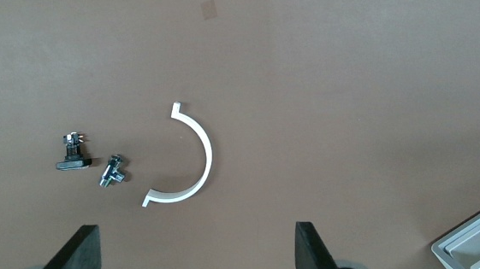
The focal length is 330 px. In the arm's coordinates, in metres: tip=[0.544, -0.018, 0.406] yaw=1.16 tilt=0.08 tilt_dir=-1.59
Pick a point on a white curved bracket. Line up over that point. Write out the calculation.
White curved bracket: pixel (153, 195)
Spot straight below the gripper: (232, 113)
Error right in the picture ~ -0.140 m
Error up in the picture ~ -0.142 m
Picture right, in the arm's axes = (cos(yaw), sin(yaw)) = (cos(1.16), sin(1.16)) = (0.399, 0.917)
Picture up, in the arm's axes = (-sin(yaw), cos(yaw)) = (-0.917, 0.399)
Move = error right * picture right + error up * picture up = -0.140 * (0.399, 0.917) + (-0.142) * (-0.917, 0.399) = (0.074, -0.185) m
Target = tip + move = (0.544, -0.018) + (0.074, -0.185) = (0.618, -0.203) m
Distance to move = sqrt(0.074**2 + (-0.185)**2) = 0.199 m
Lined up before the move (within 0.02 m)? 0.199 >= 0.02, so no
